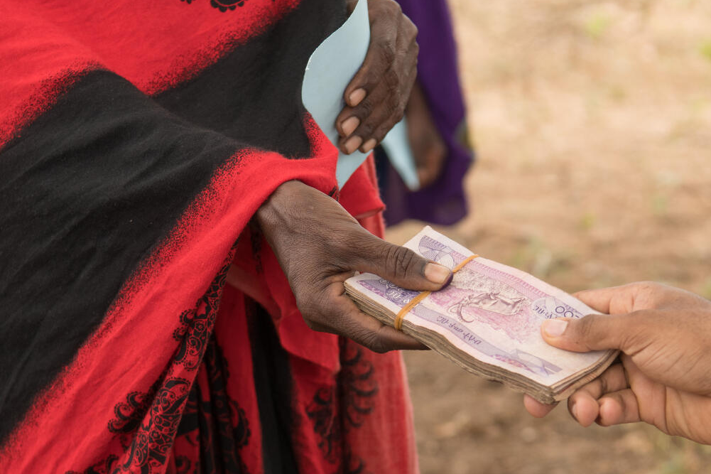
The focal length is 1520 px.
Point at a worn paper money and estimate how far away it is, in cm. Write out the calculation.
Location: (486, 318)
Opposite edges: (357, 275), (603, 369)
Apparent span = √((603 − 357)² + (369 − 275)²) = 263 px
True span ≈ 14.0 cm
Depth = focal length × true span ÷ apparent span = 1520 × 14.0 ÷ 263 = 80.9 cm
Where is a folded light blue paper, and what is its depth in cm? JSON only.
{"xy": [334, 87], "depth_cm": 83.4}
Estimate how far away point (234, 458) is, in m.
0.822
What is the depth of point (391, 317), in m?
0.774
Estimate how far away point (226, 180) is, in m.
0.760
